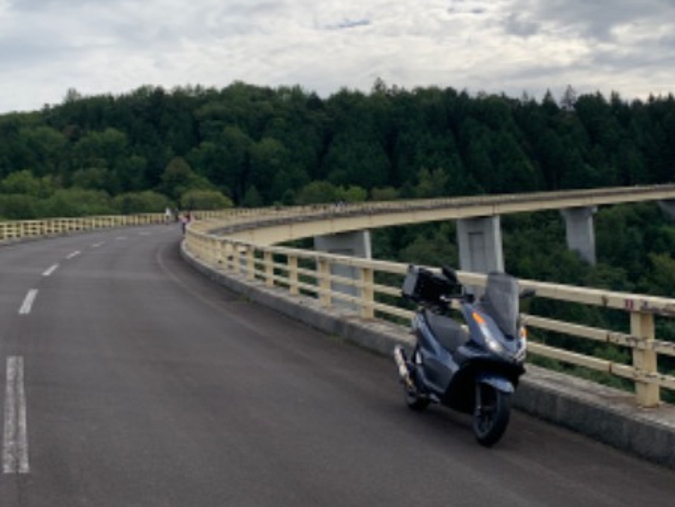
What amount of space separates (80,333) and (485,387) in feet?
26.0

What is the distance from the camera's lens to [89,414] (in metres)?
8.37

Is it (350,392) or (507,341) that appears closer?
(507,341)

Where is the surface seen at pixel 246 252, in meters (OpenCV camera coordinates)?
(-2.30, -0.02, 24.43)

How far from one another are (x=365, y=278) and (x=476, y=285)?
4.11 metres

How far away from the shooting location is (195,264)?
31439 mm

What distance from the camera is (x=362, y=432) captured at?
8.01m

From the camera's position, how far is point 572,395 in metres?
8.42

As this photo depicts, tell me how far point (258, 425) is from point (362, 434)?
2.87ft

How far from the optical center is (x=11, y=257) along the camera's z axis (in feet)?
120

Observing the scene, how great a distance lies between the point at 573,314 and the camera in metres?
68.4

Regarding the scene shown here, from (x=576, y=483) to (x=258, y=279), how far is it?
19.0 metres

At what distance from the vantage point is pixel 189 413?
8545 millimetres

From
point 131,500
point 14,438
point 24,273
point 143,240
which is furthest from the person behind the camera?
point 143,240

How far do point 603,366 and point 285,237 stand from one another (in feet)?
164

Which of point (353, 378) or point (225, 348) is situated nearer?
point (353, 378)

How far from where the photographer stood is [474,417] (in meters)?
7.99

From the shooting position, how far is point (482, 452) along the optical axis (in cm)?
746

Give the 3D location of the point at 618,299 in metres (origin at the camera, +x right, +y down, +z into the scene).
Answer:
(2.24, 0.36, 7.77)

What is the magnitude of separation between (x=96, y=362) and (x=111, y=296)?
9.55 metres

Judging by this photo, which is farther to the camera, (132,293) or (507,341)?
(132,293)

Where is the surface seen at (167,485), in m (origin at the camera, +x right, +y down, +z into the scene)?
(-1.09, 1.48, 6.27)

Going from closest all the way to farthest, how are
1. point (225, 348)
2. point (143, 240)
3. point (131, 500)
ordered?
1. point (131, 500)
2. point (225, 348)
3. point (143, 240)
